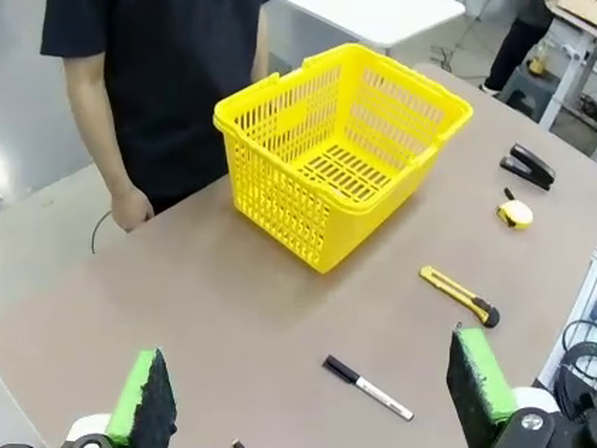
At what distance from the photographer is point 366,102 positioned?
0.89 metres

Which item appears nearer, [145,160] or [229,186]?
[229,186]

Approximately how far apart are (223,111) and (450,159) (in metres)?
0.52

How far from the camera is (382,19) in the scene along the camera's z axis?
1426 mm

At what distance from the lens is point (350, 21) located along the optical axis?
137.8 cm

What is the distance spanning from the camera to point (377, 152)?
0.92m

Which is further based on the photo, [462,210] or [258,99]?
[462,210]

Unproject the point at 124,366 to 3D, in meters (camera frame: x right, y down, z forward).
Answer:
(-0.218, 0.183, 0.606)

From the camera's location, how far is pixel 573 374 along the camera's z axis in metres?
0.85

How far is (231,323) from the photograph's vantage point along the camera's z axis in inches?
26.60

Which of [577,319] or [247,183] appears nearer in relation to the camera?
[247,183]

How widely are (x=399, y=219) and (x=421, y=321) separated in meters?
0.20

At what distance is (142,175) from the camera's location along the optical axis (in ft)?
3.21

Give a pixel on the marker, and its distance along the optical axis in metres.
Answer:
[367, 389], 0.639 metres

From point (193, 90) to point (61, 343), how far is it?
0.49 m

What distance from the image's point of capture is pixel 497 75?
2.87m

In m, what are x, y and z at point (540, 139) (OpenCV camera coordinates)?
(0.578, -0.192, 1.115)

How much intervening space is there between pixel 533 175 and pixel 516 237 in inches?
7.25
